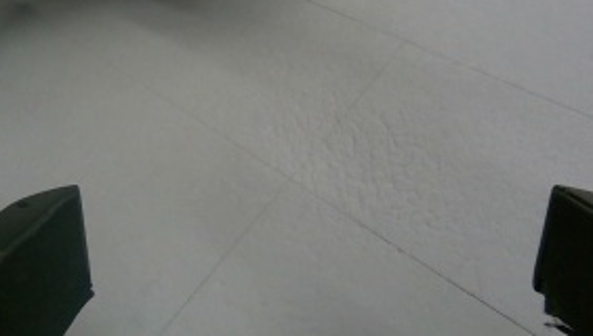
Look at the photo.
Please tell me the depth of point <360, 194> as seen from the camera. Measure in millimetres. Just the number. 193
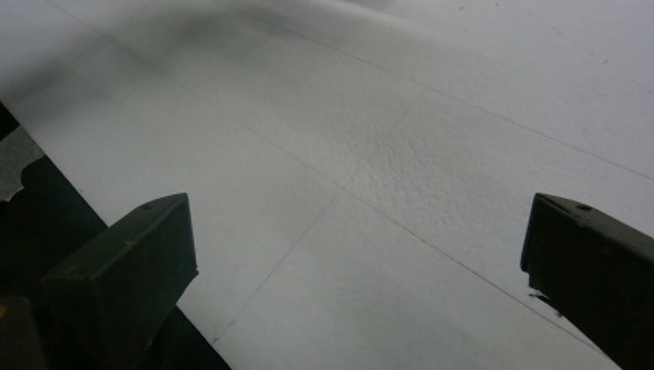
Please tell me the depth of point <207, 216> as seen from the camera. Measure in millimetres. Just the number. 209
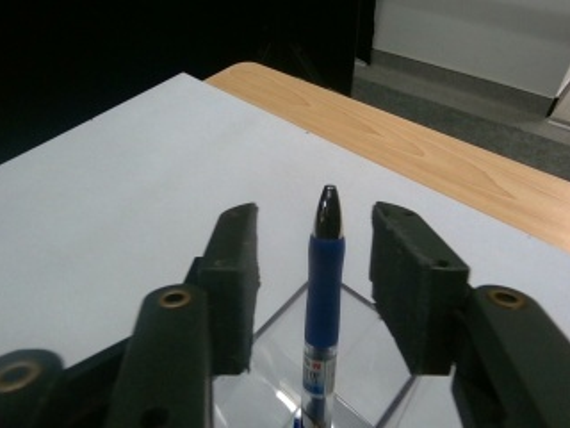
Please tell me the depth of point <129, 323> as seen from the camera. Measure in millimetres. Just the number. 241
